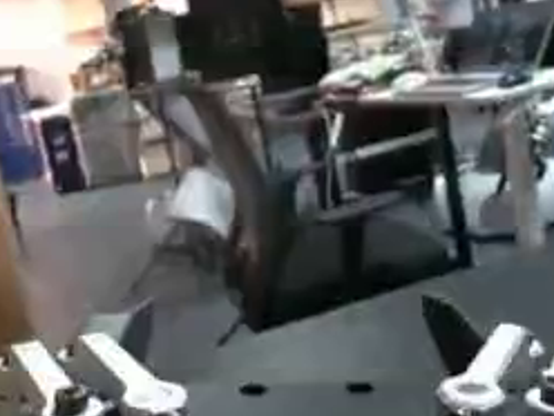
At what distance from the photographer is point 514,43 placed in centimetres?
203.0

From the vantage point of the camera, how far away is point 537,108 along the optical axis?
7.443 feet

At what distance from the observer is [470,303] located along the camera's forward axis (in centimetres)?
66.9

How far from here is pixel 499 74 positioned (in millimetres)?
1997

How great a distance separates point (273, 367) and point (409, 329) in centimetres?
12.1

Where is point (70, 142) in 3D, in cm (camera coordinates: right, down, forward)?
(-185.5, -59.9, 655.8)

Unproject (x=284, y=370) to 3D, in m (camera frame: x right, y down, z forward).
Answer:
(0.006, 0.130, 0.613)

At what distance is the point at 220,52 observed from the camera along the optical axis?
7.798 feet

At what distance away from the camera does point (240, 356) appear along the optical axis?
0.65 m

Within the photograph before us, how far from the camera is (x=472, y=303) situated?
0.67 m

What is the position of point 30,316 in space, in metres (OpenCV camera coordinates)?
(-0.361, 0.156, 1.085)

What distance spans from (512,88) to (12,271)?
126.9 centimetres

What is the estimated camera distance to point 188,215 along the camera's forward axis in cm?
341.0

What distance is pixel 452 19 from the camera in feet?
9.95

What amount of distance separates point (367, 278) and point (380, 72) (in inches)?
37.34
